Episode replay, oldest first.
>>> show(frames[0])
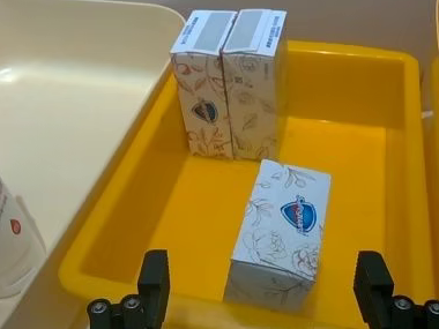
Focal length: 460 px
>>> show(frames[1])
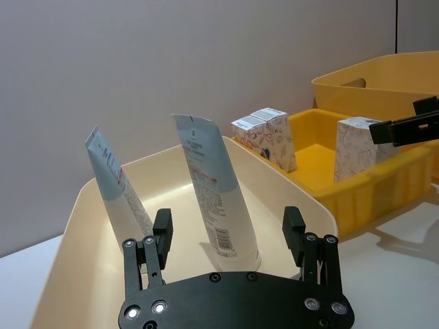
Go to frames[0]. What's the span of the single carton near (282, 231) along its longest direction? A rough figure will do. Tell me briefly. Measured along its longest side, the single carton near (282, 231) is about 67 millimetres.
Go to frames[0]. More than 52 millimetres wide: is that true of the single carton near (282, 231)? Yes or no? no
